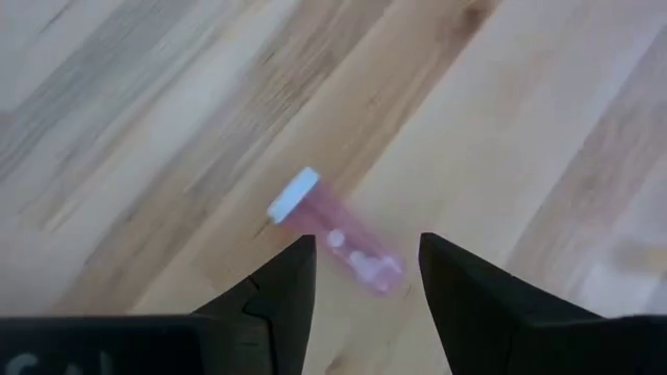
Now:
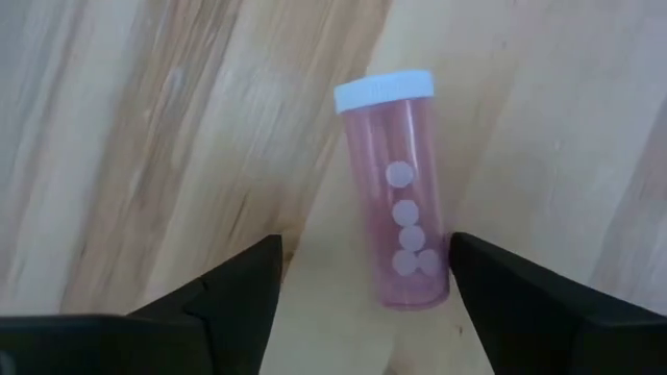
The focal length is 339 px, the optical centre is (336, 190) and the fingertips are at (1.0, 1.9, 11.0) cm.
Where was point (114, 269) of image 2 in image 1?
[149, 240]
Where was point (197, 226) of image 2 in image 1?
[231, 224]
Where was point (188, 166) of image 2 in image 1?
[239, 180]
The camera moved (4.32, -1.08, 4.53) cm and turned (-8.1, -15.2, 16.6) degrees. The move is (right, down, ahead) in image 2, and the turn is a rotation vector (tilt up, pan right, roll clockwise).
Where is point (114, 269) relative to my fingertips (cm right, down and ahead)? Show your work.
In image 1: (149, 240)
Lens distortion: small
Corrected for the turn = (149, 240) rotated by (8.1, 15.2, -16.6) degrees = (267, 223)
Disparity in x = 267 - 114 = 153 px
Pixels from centre = 267 - 336 = -69 px
Depth = (focal length * move right - pixels from centre * move ahead) / disparity = (339 * 4.32 - (-69) * 4.53) / 153 = (1464.48 - (-312.57)) / 153 = 1777.05 / 153 = 11.6 cm
Right of the camera = (x - centre x) * depth / focal length = (114 - 336) * 11.6 / 339 = -7.6 cm
Down from the camera = (y - centre y) * depth / focal length = (269 - 190) * 11.6 / 339 = 2.7 cm
From the fingertips = (right, down, depth) - fingertips = (-7.6, 2.7, 11.6) - (1.0, 1.9, 11.0) = (-8.6, 0.8, 0.6) cm
Between the fingers? no
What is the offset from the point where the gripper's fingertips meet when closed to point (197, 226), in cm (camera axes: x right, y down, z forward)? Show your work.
In image 1: (231, 224)
Lens distortion: small
Corrected for the turn = (231, 224) rotated by (8.1, 15.2, -16.6) degrees = (330, 190)
Disparity in x = 330 - 197 = 133 px
Pixels from centre = 330 - 336 = -6 px
Depth = (focal length * move right - pixels from centre * move ahead) / disparity = (339 * 4.32 - (-6) * 4.53) / 133 = (1464.48 - (-27.18)) / 133 = 1491.66 / 133 = 11.2 cm
Right of the camera = (x - centre x) * depth / focal length = (197 - 336) * 11.2 / 339 = -4.6 cm
Down from the camera = (y - centre y) * depth / focal length = (226 - 190) * 11.2 / 339 = 1.2 cm
From the fingertips = (right, down, depth) - fingertips = (-4.6, 1.2, 11.2) - (1.0, 1.9, 11.0) = (-5.6, -0.7, 0.2) cm
Between the fingers? no
